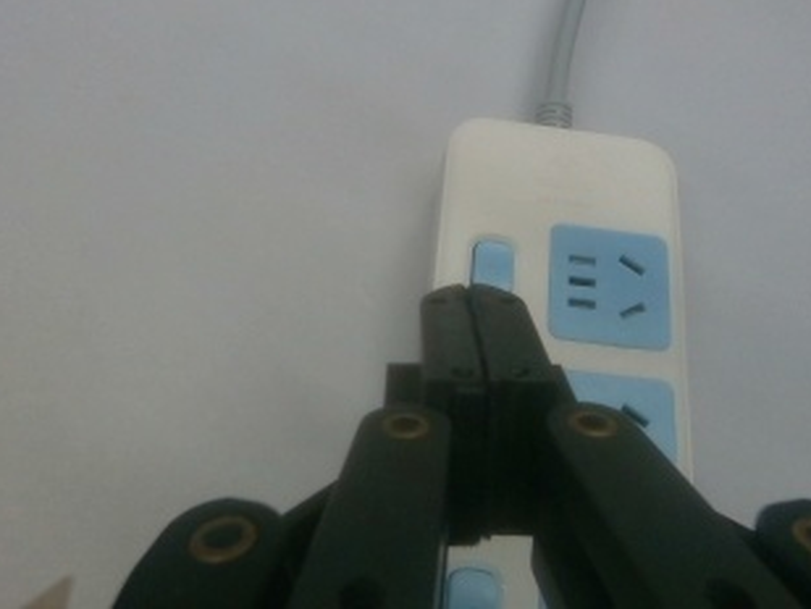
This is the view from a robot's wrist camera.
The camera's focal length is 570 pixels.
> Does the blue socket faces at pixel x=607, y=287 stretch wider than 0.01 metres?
Yep
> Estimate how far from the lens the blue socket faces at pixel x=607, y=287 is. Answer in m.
0.159 metres
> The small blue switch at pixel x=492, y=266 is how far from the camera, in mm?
158 millimetres
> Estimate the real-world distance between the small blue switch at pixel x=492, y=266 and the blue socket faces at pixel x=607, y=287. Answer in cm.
3.3 centimetres
